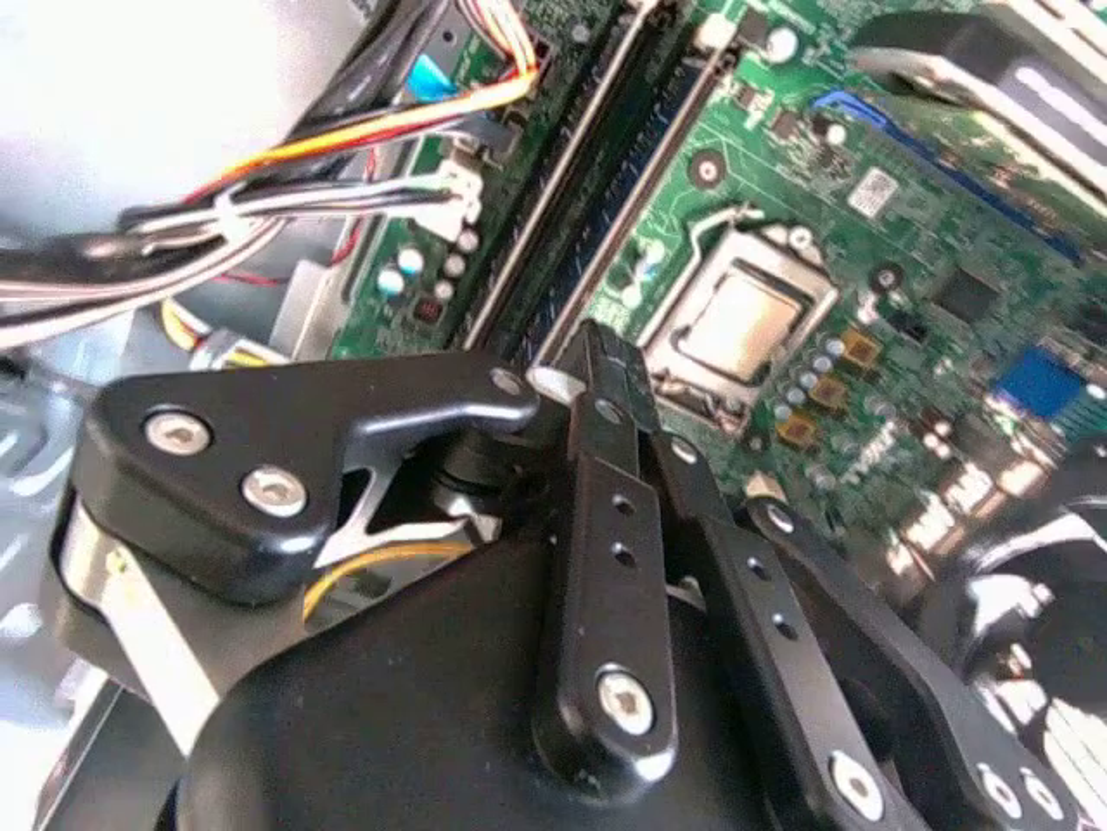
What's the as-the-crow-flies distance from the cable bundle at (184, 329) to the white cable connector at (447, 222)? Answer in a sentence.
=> The real-world distance between the cable bundle at (184, 329) and the white cable connector at (447, 222) is approximately 3.3 in.
